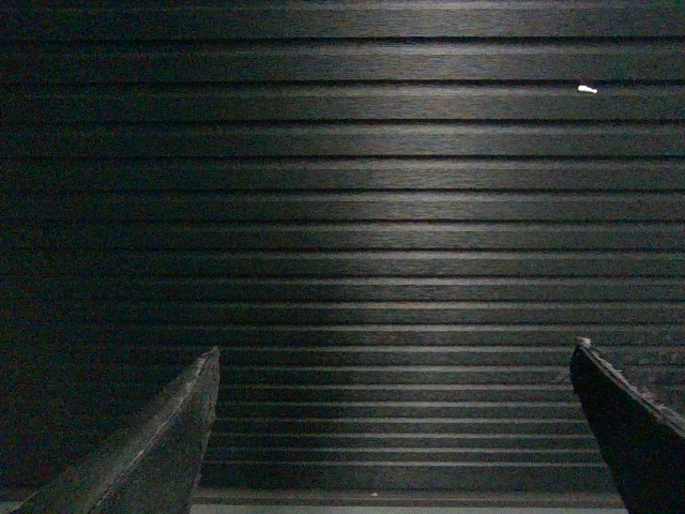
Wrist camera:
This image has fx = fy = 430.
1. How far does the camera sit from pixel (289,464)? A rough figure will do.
0.44 meters.
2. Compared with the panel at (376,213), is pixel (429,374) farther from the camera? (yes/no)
Yes.
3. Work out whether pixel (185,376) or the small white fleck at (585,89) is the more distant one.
The small white fleck at (585,89).
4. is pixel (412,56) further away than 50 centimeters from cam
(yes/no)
No.
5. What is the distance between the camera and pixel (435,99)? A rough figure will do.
0.26 meters.
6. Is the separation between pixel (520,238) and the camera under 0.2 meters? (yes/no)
No.
